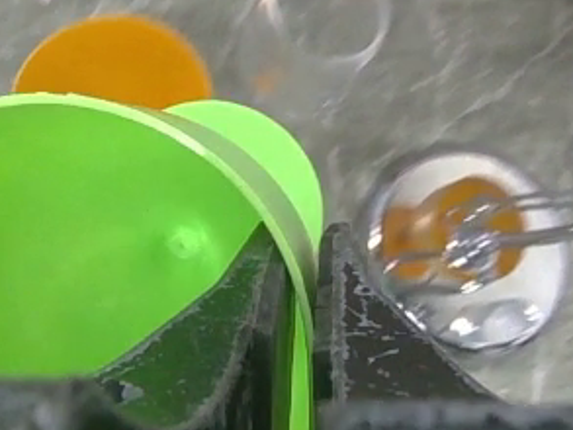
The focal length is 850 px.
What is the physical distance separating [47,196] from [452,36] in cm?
49.5

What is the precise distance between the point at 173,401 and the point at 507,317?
494mm

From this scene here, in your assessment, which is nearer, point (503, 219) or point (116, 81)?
point (116, 81)

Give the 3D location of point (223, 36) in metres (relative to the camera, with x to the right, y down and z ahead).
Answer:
(-0.042, -0.122, 0.571)

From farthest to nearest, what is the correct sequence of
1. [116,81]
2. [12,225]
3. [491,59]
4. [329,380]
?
[491,59]
[116,81]
[12,225]
[329,380]

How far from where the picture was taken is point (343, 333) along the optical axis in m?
0.092

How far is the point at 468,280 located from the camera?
0.541 m

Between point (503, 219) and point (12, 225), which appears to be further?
point (503, 219)

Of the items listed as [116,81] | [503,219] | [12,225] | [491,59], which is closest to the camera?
[12,225]

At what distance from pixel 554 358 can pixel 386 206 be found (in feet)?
0.505

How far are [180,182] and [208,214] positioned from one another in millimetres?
10

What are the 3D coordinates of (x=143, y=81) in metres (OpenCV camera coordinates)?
(-0.070, -0.067, 0.419)

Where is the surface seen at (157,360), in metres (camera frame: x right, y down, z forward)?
(-0.013, 0.014, 0.086)

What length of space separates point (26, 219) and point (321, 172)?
40.7 centimetres

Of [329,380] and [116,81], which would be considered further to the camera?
[116,81]

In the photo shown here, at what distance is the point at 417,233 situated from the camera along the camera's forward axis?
0.544 meters

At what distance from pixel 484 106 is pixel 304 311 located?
527mm

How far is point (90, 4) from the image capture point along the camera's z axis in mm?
557

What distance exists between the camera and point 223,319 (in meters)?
0.097

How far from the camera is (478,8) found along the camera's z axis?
0.619m

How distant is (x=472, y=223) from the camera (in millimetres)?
546

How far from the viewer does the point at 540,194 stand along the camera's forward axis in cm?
57.9

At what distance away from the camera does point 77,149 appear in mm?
153
